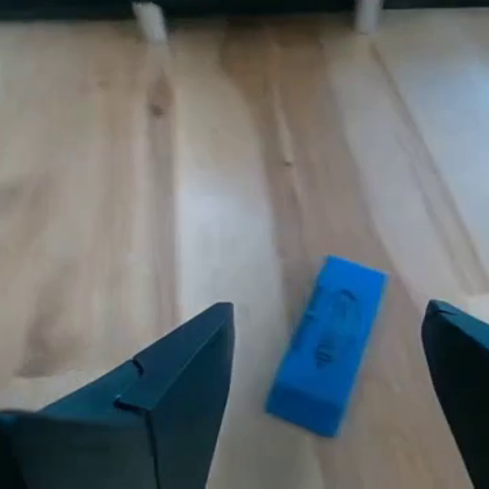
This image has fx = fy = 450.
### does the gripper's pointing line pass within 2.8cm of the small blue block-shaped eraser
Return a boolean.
True

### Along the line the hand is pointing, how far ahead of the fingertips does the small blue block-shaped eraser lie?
About 0.9cm

